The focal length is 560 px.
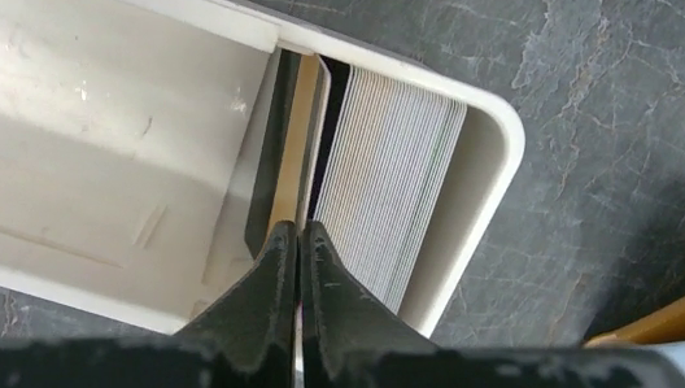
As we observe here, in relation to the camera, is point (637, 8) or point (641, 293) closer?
point (637, 8)

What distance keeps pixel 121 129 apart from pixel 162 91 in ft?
0.07

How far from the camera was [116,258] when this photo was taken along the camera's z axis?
0.19 meters

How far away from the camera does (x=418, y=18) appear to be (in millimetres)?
192

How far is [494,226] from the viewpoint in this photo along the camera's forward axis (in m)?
0.23

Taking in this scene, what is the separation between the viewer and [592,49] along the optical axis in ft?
0.66

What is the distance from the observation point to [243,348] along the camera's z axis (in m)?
0.07

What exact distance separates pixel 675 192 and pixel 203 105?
18.3 centimetres

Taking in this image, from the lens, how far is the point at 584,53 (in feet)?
0.66

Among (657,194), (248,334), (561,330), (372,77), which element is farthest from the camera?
(561,330)

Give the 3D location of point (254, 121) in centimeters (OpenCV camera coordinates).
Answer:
(-3.1, -2.5, 19.2)

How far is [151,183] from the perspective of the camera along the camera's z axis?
0.20 m

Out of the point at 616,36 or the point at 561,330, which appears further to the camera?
the point at 561,330

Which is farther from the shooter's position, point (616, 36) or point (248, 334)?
point (616, 36)

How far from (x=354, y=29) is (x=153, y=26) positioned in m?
0.07

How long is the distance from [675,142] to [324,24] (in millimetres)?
138

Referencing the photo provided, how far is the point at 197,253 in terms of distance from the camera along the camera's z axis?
198mm

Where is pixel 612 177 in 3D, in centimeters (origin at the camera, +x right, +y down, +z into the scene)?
(10.3, -0.7, 22.0)

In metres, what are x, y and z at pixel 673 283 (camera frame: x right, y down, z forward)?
(0.137, 0.037, 0.242)

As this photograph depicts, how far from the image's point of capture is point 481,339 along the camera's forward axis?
0.25 m

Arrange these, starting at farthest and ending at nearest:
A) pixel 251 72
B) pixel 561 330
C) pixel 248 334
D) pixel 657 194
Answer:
1. pixel 561 330
2. pixel 657 194
3. pixel 251 72
4. pixel 248 334

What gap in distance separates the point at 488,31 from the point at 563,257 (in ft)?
0.32

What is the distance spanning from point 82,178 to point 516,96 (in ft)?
0.53
